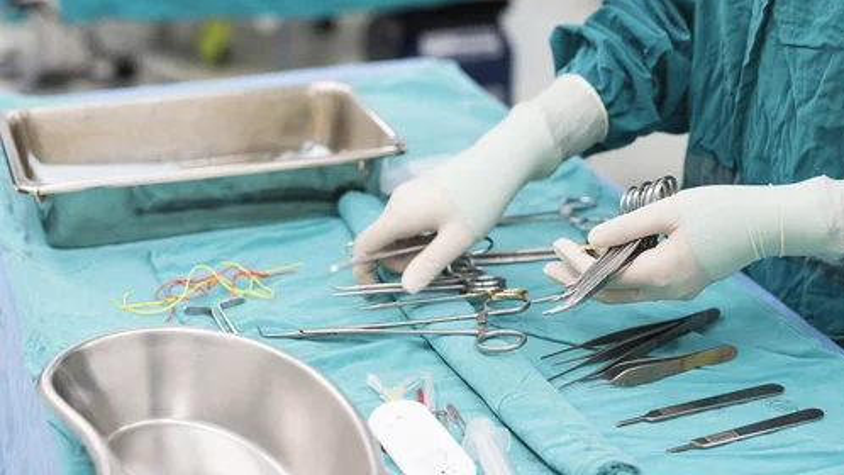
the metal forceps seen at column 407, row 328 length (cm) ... 17.0
